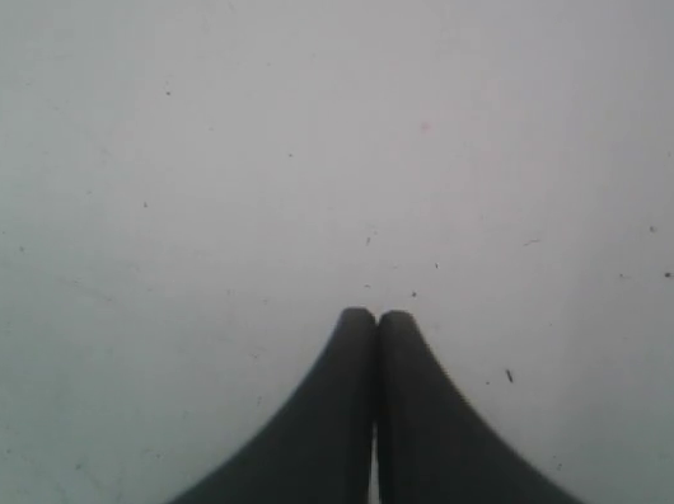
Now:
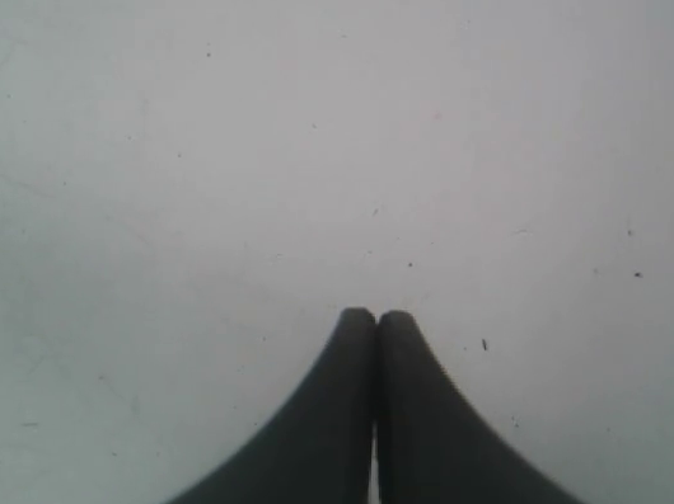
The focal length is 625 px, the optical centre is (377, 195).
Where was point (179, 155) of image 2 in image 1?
[147, 199]
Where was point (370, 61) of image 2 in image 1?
[346, 76]
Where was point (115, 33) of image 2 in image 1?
[68, 77]
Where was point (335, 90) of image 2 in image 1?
[310, 111]
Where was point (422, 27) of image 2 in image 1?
[398, 34]
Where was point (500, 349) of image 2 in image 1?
[526, 377]
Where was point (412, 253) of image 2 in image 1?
[415, 278]
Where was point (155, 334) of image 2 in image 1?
[135, 402]
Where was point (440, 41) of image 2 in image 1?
[418, 47]
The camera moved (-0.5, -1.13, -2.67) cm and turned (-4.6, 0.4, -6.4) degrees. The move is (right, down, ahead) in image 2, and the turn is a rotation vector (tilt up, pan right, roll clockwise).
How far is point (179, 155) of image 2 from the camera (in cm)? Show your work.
Match in image 1: (147, 199)
Lens distortion: small
Corrected for the turn = (147, 199) rotated by (4.6, -0.4, 6.4) degrees = (145, 123)
Shift in x = 145 - 179 = -34 px
Pixels from centre = 145 - 377 = -232 px
Depth = (focal length * move right - pixels from centre * move ahead) / shift = (625 * (-0.5) - (-232) * (-2.67)) / (-34) = (-312.5 - 619.44) / (-34) = -931.94 / (-34) = 27.4 cm
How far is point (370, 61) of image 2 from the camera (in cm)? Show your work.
Match in image 1: (346, 76)
Lens distortion: small
Corrected for the turn = (346, 76) rotated by (4.6, -0.4, 6.4) degrees = (358, 20)
Shift in y = 20 - 61 = -41 px
Pixels from centre = 20 - 195 = -175 px
Depth = (focal length * move down - pixels from centre * move ahead) / shift = (625 * (-1.13) - (-175) * (-2.67)) / (-41) = (-706.25 - 467.25) / (-41) = -1173.5 / (-41) = 28.6 cm
